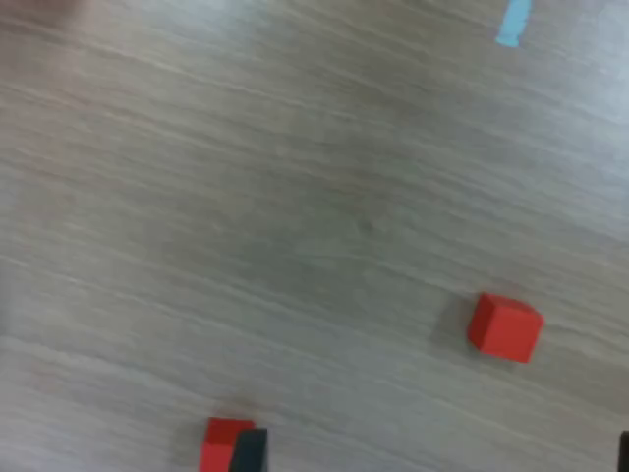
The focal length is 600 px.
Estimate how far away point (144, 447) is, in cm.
33.1
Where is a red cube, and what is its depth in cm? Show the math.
Pixel: (505, 326)
Edges: (494, 355), (515, 300)
Apparent size = √((515 − 494)² + (355 − 300)²) = 59 px
True size ≈ 3.0 cm
Depth = focal length × true size ÷ apparent size = 600 × 3.0 ÷ 59 = 30.5 cm
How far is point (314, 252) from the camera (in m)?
0.310
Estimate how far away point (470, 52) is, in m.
0.291
